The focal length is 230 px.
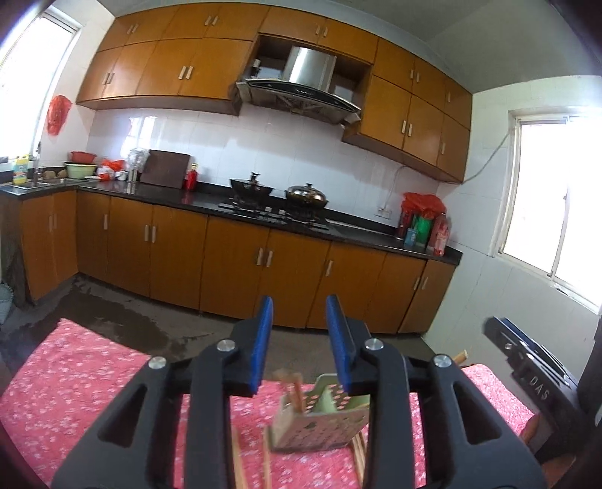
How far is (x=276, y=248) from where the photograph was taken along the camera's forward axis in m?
1.373

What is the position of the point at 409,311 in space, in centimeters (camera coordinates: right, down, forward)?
(87.6, 52.6, 165.2)

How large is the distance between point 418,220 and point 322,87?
4.487ft

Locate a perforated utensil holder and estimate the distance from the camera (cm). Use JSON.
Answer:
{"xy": [320, 421], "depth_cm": 21.4}

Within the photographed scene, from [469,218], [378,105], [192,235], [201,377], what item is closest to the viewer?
[201,377]

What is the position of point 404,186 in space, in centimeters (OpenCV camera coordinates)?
(98.2, -55.2, 196.7)

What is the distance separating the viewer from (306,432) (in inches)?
8.82

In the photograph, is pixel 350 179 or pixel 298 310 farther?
pixel 350 179

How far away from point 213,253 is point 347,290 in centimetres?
89.8

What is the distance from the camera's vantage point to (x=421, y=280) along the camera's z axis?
1587mm

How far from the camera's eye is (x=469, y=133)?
1528 mm

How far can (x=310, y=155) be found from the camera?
5.877 feet

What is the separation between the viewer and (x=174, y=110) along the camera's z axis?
1524 mm

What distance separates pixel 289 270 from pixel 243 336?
134.1cm

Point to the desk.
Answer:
(75,376)

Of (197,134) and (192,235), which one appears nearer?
(192,235)

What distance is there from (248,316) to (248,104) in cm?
163.6

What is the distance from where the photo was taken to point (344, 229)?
5.520 feet

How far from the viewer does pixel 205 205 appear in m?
1.310
